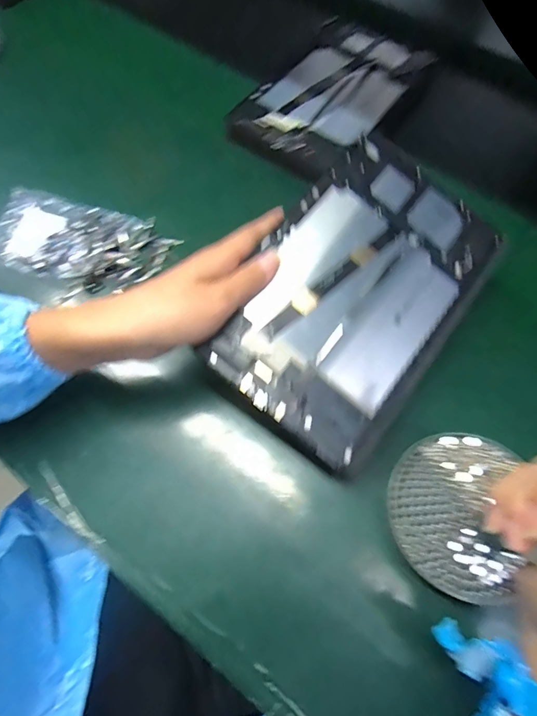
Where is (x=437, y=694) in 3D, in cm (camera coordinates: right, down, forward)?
(11.0, 21.8, 26.4)

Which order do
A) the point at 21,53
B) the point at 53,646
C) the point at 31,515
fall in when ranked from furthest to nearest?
the point at 21,53 > the point at 31,515 > the point at 53,646

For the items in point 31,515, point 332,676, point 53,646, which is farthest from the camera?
point 31,515

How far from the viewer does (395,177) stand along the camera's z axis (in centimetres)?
33.2

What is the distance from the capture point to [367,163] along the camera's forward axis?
33.1 centimetres

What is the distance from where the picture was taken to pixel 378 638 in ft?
0.92

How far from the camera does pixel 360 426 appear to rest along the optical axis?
11.30 inches

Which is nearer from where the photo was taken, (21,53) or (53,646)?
(53,646)

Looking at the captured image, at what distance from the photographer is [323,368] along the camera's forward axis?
288mm

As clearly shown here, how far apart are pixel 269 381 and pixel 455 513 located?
17.2 cm

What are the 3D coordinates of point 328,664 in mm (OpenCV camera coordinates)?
(42, 209, 279)

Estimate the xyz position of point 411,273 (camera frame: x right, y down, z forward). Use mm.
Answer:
(113, -67, 315)

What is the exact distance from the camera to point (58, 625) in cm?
33.0

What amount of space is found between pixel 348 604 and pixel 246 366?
0.603 ft

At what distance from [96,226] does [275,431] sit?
26.9 cm

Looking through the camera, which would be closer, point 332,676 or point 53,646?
point 332,676

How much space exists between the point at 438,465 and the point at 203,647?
214mm

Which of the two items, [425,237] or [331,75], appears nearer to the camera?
[425,237]

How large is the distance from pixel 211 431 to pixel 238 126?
0.34 meters

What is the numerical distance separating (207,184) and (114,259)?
14.6 cm

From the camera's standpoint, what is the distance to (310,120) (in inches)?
17.63

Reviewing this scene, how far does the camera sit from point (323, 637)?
0.929 ft

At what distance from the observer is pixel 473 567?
28.8cm
